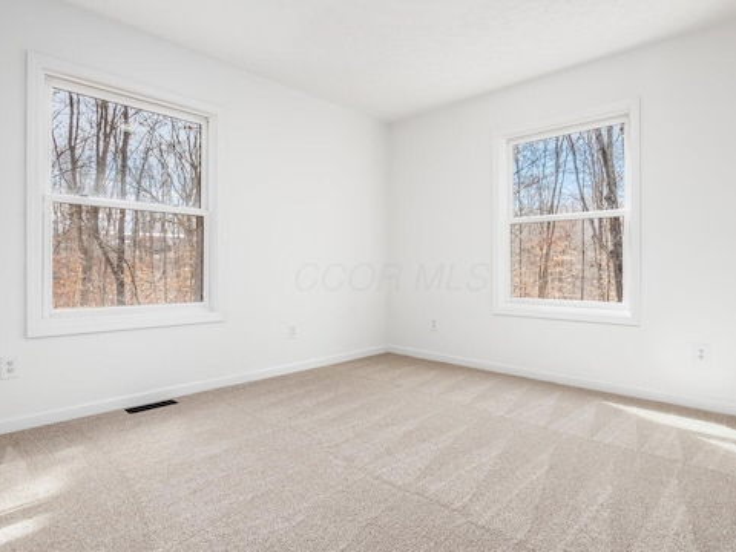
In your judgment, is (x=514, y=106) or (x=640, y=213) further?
(x=514, y=106)

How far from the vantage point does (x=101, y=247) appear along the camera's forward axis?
121 inches

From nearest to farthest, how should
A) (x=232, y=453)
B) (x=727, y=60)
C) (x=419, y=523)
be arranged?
(x=419, y=523), (x=232, y=453), (x=727, y=60)

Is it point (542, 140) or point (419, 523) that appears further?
point (542, 140)

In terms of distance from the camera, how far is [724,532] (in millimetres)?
1514

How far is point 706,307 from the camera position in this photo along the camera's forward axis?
283 centimetres

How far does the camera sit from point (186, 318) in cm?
337

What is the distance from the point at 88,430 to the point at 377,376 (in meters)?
2.08

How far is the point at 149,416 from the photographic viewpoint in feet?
9.43

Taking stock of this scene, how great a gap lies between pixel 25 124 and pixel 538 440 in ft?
11.3

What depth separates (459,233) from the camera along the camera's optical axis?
4.27 metres

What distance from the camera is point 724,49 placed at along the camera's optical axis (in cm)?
273

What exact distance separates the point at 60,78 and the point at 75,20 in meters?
0.37

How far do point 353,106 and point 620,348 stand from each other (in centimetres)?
325

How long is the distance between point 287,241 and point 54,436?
84.1 inches

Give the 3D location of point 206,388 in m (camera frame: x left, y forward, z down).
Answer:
(1.23, 3.45, 0.86)

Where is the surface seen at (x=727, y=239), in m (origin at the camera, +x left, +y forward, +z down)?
(-2.33, 2.74, -0.23)

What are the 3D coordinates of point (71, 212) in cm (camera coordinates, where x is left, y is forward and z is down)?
(189, 294, -41)

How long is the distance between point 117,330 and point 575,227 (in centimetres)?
353

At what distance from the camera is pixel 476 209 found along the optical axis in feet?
13.6

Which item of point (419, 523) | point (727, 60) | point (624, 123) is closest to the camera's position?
point (419, 523)

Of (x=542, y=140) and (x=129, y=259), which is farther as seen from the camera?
(x=542, y=140)

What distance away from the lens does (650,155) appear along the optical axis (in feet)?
10.0
